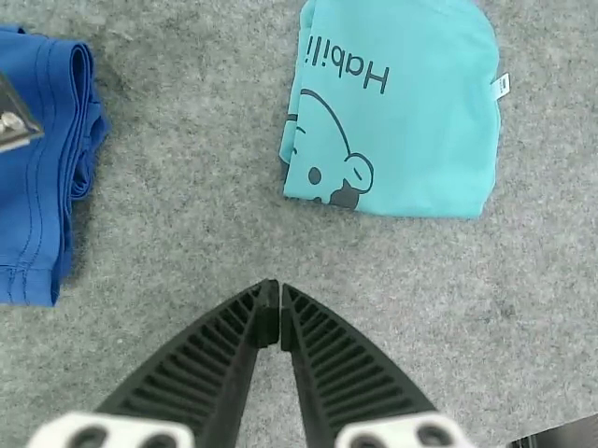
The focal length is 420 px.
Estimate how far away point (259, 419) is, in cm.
28.4
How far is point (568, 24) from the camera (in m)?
0.354
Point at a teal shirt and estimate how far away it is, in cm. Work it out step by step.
Pixel: (393, 121)
Edges: (291, 87), (500, 119)
Apparent size = √((500 - 291)² + (119 - 87)²) = 211 px
Real size ≈ 15.0 cm
Distance = focal length · real size / apparent size = 420 · 15.0 / 211 = 29.9 cm
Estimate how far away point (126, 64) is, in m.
0.268
